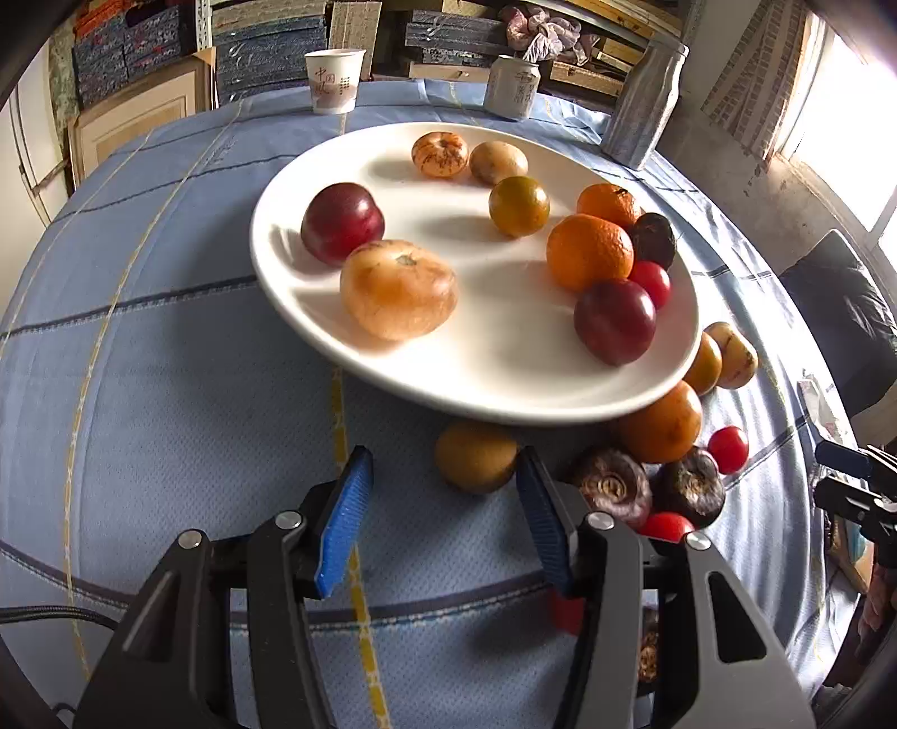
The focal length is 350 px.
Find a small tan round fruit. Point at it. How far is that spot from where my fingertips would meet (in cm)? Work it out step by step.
Where the fingertips would meet: pixel (443, 459), depth: about 13.1 cm
Small tan round fruit: pixel (397, 289), depth: about 11.6 cm
Forward = object depth - fingertip depth = 11.6 - 13.1 = -1.5 cm
Right of the fingertips: about -1.6 cm
Down from the fingertips: about -6.2 cm
Straight-line distance = sqrt(forward^2 + right^2 + down^2) = sqrt((-1.5)^2 + (-1.6)^2 + (-6.2)^2) = 6.6 cm
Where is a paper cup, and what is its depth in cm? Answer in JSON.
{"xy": [331, 84], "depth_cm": 27.6}
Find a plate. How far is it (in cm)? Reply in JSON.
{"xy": [509, 358], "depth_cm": 14.7}
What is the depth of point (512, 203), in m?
0.17
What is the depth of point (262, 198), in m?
0.14
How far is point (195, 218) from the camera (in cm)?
18.7
